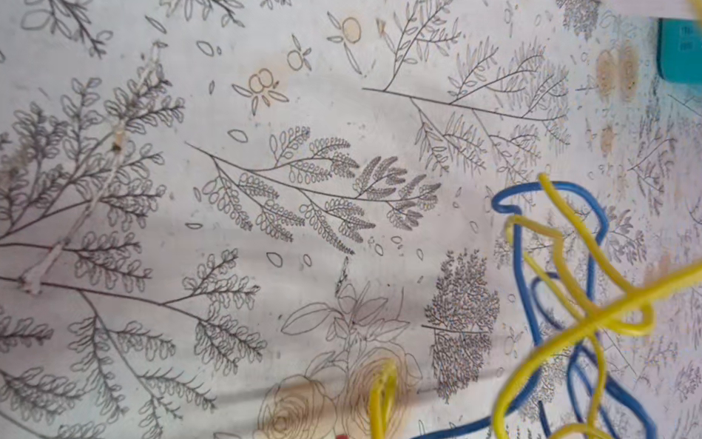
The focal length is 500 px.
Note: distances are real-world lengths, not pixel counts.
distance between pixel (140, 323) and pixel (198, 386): 0.025m.
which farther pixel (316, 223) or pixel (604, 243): Pixel (604, 243).
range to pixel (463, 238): 0.225m.
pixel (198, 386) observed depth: 0.137m.
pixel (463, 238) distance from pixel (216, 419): 0.129m.
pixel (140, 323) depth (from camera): 0.124m.
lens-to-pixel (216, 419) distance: 0.142m.
